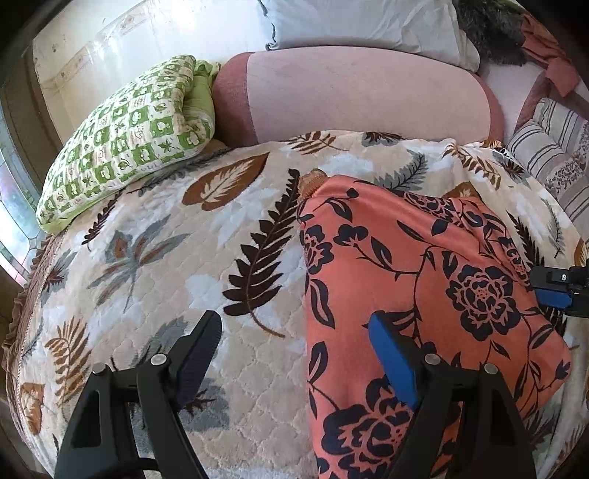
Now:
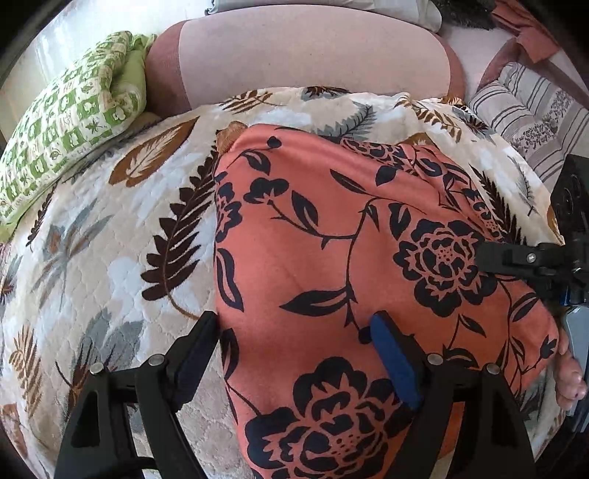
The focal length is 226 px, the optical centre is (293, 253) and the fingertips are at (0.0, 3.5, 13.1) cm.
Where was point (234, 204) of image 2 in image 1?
[325, 244]
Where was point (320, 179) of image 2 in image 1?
[391, 228]
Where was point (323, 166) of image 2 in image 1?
[391, 217]
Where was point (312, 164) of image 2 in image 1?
[383, 215]
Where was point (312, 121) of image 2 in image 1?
[374, 168]
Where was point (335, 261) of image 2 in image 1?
[405, 291]
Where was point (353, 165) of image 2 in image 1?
[414, 217]
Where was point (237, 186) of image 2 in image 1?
[326, 230]
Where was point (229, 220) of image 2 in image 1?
[322, 257]
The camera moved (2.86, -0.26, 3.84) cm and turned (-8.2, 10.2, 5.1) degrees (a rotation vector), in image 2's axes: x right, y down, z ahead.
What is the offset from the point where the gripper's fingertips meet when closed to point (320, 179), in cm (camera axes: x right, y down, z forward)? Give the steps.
Same point in image 1: (391, 228)
Lens distortion: too large to triangulate
Depth ≈ 14.4 cm
Right of the camera ≈ 1.8 cm
Down from the camera ≈ -4.9 cm
From the fingertips = (right, down, depth) - fingertips = (1.8, -4.9, 14.4) - (0.0, 3.5, 13.1) = (1.8, -8.4, 1.3) cm
Is that point where the fingertips would close? no
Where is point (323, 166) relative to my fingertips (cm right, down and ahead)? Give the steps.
Same point in image 1: (391, 217)
Lens distortion: too large to triangulate
Depth ≈ 15.4 cm
Right of the camera ≈ 2.2 cm
Down from the camera ≈ -6.3 cm
From the fingertips = (right, down, depth) - fingertips = (2.2, -6.3, 15.4) - (0.0, 3.5, 13.1) = (2.2, -9.8, 2.3) cm
Is that point where the fingertips would close? no
